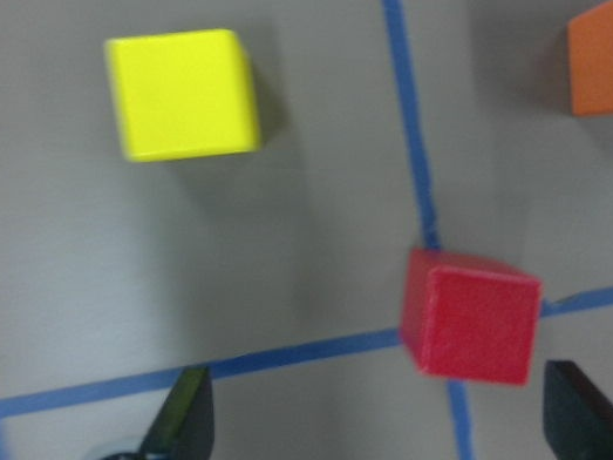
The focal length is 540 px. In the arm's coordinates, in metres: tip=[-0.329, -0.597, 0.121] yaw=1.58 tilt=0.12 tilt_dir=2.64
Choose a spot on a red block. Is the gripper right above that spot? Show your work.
Red block: pixel (470, 318)
Going straight down, the gripper lands at: (344, 292)
Error right in the picture ≈ 0.051 m
Error up in the picture ≈ -0.003 m
Picture right, in the arm's axes = (cos(yaw), sin(yaw)) = (cos(1.58), sin(1.58)) = (-0.009, 1.000)
Picture up, in the arm's axes = (-sin(yaw), cos(yaw)) = (-1.000, -0.009)
Move = error right × picture right + error up × picture up = 0.051 × (-0.009, 1.000) + (-0.003) × (-1.000, -0.009) = (0.003, 0.051) m
New position = tip + move = (-0.329, -0.597) + (0.003, 0.051) = (-0.326, -0.546) m
Distance to move = √(0.003² + 0.051²) = 0.051 m
Lined up (within 0.02 m)? 0.051 ≥ 0.02, so no
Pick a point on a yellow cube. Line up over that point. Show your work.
Yellow cube: pixel (183, 93)
Going straight down, the gripper lands at: (344, 292)
Error right in the picture ≈ -0.066 m
Error up in the picture ≈ 0.093 m
Picture right, in the arm's axes = (cos(yaw), sin(yaw)) = (cos(1.58), sin(1.58)) = (-0.009, 1.000)
Picture up, in the arm's axes = (-sin(yaw), cos(yaw)) = (-1.000, -0.009)
Move = error right × picture right + error up × picture up = -0.066 × (-0.009, 1.000) + 0.093 × (-1.000, -0.009) = (-0.092, -0.067) m
New position = tip + move = (-0.329, -0.597) + (-0.092, -0.067) = (-0.421, -0.664) m
Distance to move = √((-0.092)² + (-0.067)²) = 0.114 m
Already lined up (within 0.02 m)? 0.114 ≥ 0.02, so no
